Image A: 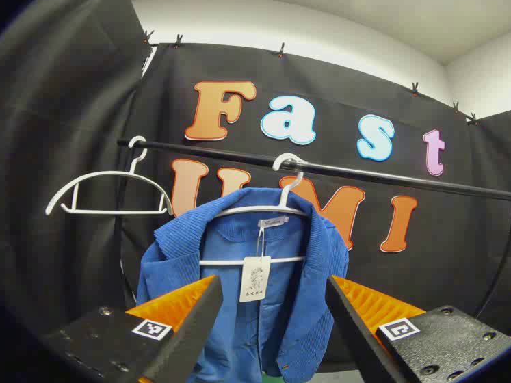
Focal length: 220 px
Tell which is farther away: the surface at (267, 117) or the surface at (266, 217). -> The surface at (267, 117).
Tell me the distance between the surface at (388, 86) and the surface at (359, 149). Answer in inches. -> 16.9 inches.
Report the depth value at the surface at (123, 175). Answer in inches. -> 16.4 inches.
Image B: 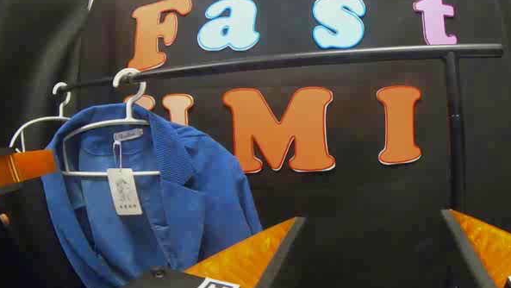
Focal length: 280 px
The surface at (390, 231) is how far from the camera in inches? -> 35.9 inches.
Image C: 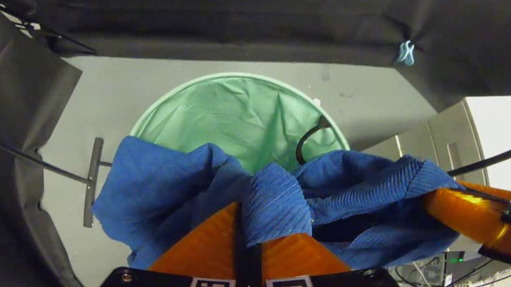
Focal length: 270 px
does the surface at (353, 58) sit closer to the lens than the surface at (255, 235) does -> No.
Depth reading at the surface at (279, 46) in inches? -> 36.6 inches.
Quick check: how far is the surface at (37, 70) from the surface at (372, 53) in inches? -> 50.6 inches.
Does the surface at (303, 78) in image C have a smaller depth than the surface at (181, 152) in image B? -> No.
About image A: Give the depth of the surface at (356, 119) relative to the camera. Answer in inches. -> 31.6 inches.
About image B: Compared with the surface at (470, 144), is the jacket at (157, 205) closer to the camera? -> Yes.
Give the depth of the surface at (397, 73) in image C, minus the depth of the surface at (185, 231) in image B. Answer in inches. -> 24.5 inches.
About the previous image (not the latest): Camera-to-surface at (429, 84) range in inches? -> 32.1 inches.
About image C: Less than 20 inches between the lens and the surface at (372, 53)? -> No.
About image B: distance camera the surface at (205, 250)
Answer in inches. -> 18.8 inches.
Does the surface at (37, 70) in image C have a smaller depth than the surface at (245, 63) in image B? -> No.
